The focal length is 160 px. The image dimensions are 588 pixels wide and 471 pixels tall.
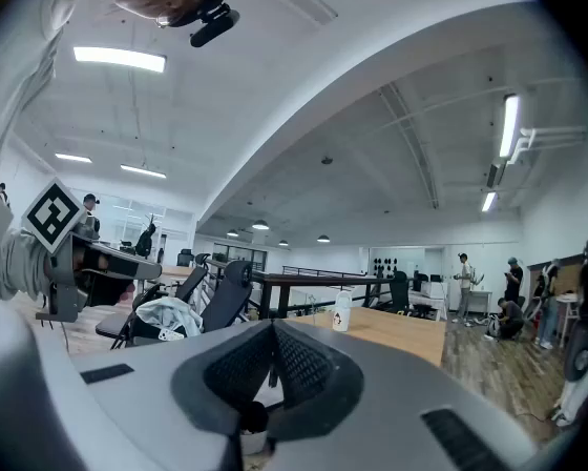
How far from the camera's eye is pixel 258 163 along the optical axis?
1.651 meters

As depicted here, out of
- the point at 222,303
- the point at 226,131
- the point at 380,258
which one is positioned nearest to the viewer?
the point at 222,303

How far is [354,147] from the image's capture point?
9.916 feet

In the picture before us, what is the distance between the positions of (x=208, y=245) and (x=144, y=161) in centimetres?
376.7

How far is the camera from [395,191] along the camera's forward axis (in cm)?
442.3

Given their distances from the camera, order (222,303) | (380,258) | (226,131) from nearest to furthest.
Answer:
1. (222,303)
2. (226,131)
3. (380,258)

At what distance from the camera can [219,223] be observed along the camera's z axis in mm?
6044

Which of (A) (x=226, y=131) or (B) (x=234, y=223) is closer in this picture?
(A) (x=226, y=131)

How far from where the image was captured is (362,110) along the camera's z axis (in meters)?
2.141

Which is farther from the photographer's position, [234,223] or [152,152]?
[234,223]

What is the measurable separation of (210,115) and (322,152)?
2.419 metres

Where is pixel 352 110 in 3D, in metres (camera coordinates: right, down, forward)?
(0.990, -2.030, 2.181)

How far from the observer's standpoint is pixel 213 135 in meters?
2.830

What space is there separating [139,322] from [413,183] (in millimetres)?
5720

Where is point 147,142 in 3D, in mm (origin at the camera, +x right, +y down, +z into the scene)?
(-3596, -2413, 2687)

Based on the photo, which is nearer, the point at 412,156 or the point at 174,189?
the point at 412,156

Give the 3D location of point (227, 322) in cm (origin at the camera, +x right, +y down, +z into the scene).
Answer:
(-35.8, 47.6, 74.9)

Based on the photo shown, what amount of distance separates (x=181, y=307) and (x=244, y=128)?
10.512 ft

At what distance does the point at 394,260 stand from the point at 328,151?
484.1cm

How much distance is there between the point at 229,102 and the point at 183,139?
163.5 cm

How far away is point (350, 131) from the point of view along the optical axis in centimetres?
263.6

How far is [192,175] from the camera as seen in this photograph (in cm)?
423.8

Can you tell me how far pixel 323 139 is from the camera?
2.897 metres
